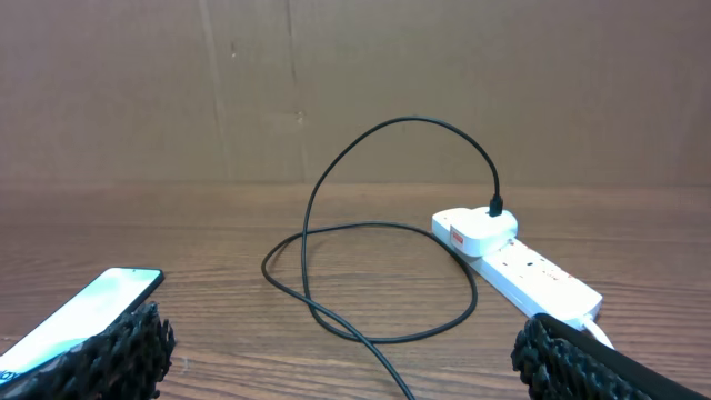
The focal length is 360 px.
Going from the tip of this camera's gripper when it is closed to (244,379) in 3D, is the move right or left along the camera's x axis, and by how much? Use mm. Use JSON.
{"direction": "left", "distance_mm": 88}

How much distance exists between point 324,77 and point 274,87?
0.282 feet

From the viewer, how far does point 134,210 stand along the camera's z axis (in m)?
0.585

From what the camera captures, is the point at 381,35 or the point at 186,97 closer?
the point at 381,35

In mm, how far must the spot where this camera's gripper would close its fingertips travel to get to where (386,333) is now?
252

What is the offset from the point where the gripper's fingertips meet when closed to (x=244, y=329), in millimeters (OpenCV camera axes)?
(-102, 90, 248)

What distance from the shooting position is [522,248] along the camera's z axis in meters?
0.383

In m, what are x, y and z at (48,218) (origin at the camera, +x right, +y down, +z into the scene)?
(-0.491, 0.032, 0.576)

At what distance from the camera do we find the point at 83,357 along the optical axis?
0.067 meters

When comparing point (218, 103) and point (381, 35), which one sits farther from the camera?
point (218, 103)

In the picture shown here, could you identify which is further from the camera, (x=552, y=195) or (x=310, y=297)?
(x=552, y=195)

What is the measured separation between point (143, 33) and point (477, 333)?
25.64 inches

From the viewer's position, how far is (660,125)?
536 millimetres

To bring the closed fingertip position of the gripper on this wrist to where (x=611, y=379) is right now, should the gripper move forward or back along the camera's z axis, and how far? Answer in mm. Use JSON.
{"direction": "back", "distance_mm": 29}

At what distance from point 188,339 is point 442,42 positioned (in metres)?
0.500

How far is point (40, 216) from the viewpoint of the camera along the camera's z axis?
0.585 metres

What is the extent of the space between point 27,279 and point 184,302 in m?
0.220

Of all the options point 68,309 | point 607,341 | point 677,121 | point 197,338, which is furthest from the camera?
point 677,121

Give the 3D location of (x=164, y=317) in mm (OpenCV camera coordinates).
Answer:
(-189, 120, 361)

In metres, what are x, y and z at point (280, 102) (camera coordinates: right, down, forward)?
(-0.120, -0.159, 0.600)

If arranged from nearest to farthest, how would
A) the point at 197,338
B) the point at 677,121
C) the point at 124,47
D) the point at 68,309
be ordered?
the point at 197,338 < the point at 68,309 < the point at 677,121 < the point at 124,47

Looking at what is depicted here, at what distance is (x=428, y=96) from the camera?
56.4 centimetres

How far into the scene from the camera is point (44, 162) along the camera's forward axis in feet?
2.347

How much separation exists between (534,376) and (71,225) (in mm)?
666

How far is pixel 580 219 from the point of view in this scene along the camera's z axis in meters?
0.491

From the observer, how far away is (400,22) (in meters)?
0.526

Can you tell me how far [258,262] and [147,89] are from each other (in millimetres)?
404
